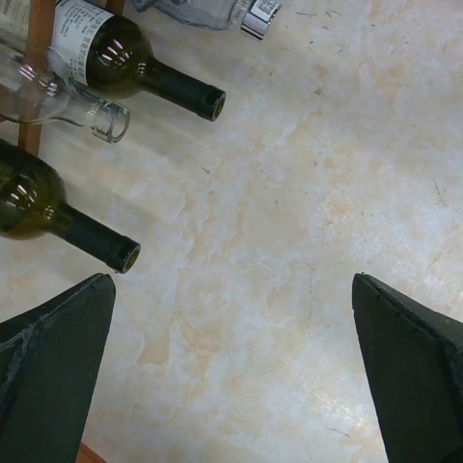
[INFO] the dark green bottle @ (8,192) depth: 333 mm
[INFO] left/right shift for the dark green bottle @ (8,192): 179 mm left
